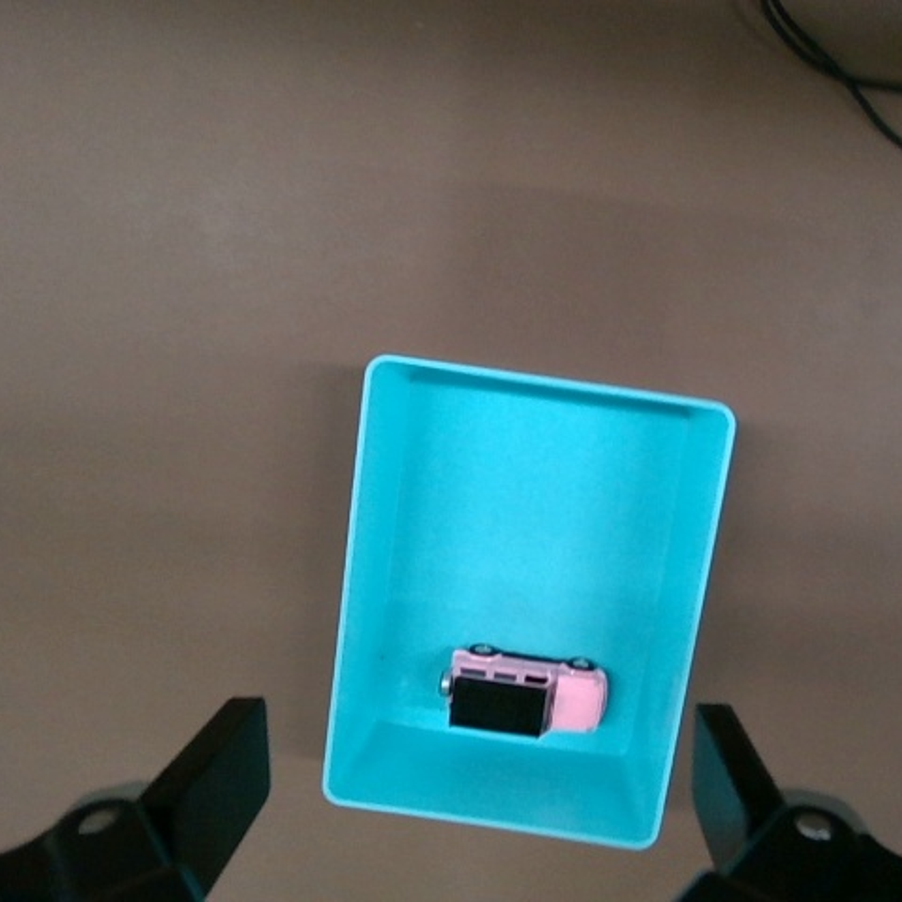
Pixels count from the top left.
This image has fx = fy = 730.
Q: Would you mind estimating how wide the turquoise bin located at (536,512) is in m? Round it. Number only.
A: 0.23
Q: What's the camera depth reading for the pink jeep toy located at (498,690) in m? Round it. Number only.
A: 0.54
